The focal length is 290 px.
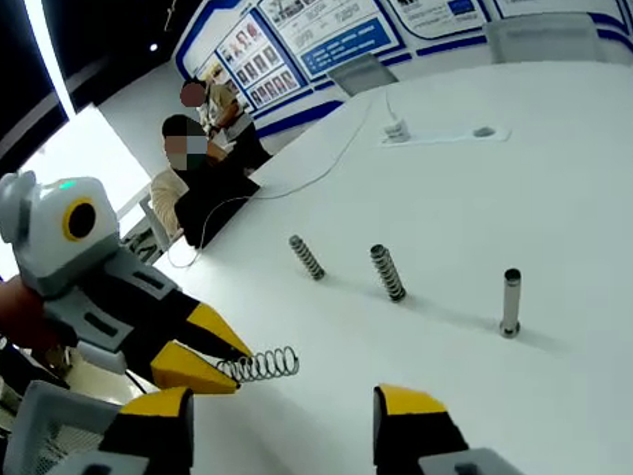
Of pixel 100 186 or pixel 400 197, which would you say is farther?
pixel 400 197

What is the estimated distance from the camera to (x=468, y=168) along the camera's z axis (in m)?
0.35

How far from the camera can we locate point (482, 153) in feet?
1.17

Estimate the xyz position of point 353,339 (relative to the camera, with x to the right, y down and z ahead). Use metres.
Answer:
(0.033, 0.087, 0.237)

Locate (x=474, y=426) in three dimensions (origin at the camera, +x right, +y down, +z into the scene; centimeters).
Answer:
(10.3, 11.4, 13.2)

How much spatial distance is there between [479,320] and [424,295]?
0.06 metres

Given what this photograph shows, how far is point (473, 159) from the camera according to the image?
0.36 meters

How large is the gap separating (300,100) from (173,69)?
2691mm

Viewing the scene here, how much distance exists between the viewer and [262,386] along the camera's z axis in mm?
238

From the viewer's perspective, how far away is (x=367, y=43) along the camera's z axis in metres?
1.98

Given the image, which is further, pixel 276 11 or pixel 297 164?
pixel 276 11

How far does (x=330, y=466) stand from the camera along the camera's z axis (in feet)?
0.50

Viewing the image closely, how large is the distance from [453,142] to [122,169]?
447.7 centimetres

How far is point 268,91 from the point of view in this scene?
3152mm

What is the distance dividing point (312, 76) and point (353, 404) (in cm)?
300.2

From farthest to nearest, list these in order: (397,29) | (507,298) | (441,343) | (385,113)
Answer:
(397,29) → (385,113) → (441,343) → (507,298)

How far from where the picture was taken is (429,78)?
844 millimetres

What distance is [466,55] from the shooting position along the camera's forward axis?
1.56 meters

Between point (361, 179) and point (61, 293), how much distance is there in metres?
0.44

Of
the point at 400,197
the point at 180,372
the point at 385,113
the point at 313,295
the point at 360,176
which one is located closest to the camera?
the point at 180,372

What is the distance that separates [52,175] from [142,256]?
2.79 m

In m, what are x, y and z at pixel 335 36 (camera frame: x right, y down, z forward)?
(0.219, -1.765, 2.090)

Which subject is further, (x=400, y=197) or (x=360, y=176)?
(x=360, y=176)
